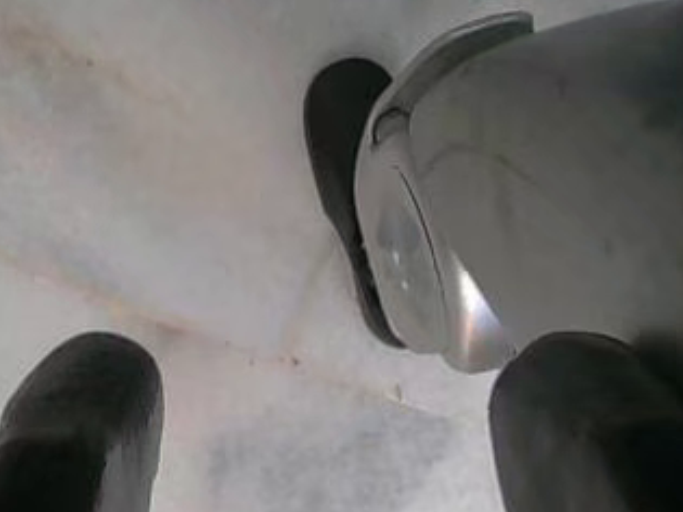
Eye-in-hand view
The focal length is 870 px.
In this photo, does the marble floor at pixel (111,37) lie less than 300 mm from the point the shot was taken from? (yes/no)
No.

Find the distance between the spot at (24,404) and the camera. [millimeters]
81 mm from the camera.

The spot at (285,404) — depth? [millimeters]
Looks like 607 mm.

